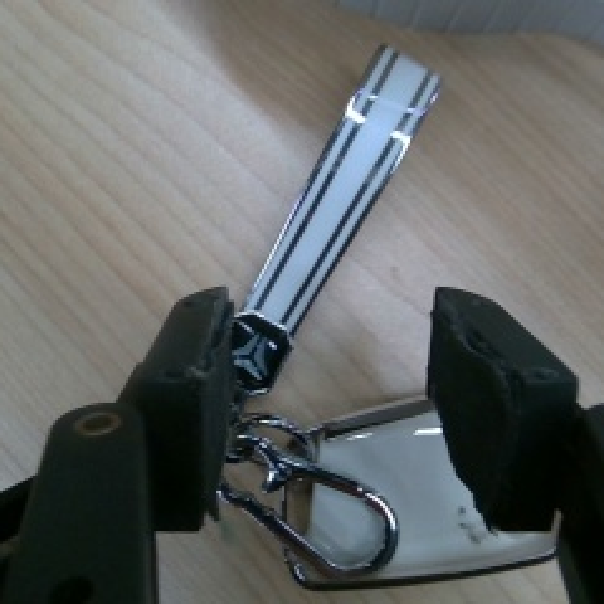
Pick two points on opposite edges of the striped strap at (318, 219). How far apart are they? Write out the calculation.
True size ≈ 1.5 cm
Opposite edges: (294, 206), (351, 238)
Apparent size = √((351 − 294)² + (238 − 206)²) = 65 px
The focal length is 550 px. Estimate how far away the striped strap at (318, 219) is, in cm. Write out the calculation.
Distance = focal length × true size / apparent size = 550 × 1.5 / 65 = 12.7 cm
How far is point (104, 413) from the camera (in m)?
0.070
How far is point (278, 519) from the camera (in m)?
0.123
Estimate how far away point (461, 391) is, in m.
0.087
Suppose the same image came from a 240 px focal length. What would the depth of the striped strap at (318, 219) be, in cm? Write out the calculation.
Distance = focal length × true size / apparent size = 240 × 1.5 / 65 = 5.5 cm
